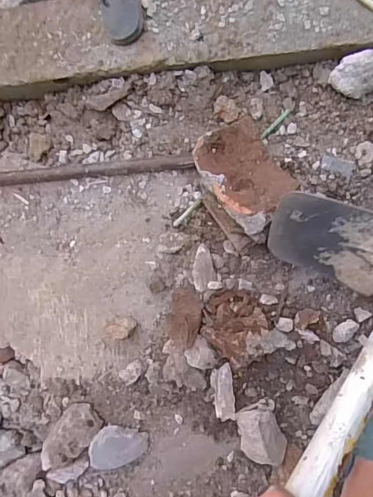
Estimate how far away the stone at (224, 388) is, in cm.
76.7
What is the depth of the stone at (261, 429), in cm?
76.4
